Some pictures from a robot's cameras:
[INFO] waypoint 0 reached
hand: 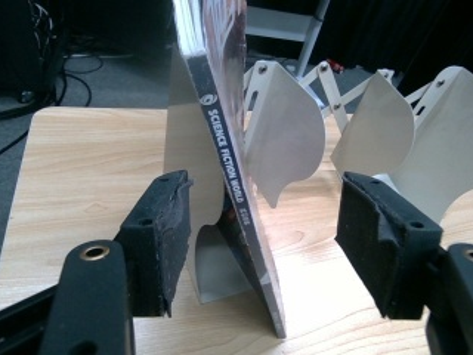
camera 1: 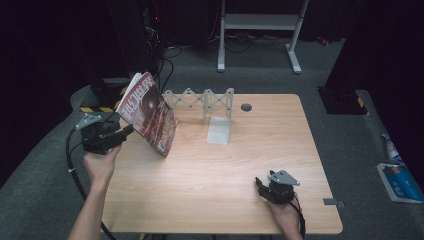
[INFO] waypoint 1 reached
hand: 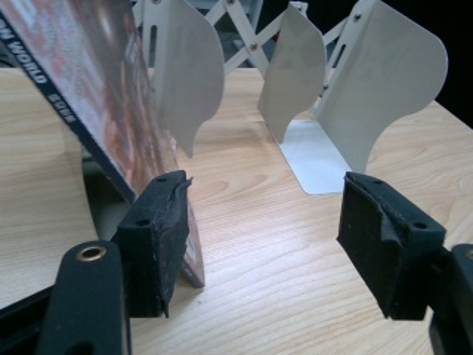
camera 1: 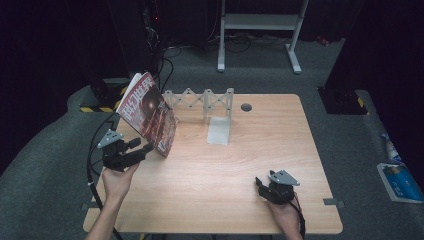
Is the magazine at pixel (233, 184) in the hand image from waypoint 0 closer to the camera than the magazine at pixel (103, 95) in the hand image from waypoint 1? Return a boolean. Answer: True
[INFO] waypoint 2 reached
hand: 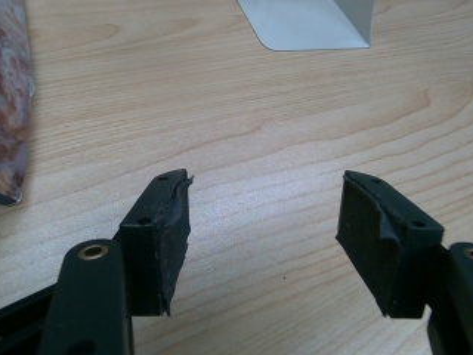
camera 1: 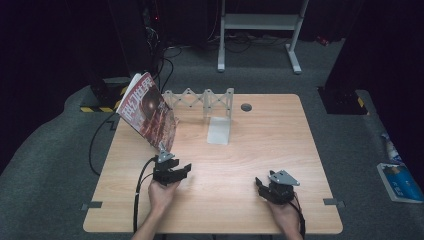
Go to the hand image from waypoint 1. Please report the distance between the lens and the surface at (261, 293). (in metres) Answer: 0.27
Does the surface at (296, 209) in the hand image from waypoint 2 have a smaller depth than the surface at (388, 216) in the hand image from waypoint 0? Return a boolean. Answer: False
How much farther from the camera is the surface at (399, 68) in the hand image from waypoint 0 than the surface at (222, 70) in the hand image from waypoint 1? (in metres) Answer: 2.29
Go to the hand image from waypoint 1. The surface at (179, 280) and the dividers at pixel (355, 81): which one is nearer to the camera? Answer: surface at (179, 280)
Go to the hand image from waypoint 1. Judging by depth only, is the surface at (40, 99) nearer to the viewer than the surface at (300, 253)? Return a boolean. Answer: False
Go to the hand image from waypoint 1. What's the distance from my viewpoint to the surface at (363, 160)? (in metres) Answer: 0.39
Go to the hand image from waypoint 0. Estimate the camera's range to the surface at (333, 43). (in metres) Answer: 2.34
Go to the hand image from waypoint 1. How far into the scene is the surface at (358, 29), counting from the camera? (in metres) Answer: 0.38
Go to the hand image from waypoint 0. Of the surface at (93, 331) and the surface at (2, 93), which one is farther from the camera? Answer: surface at (2, 93)
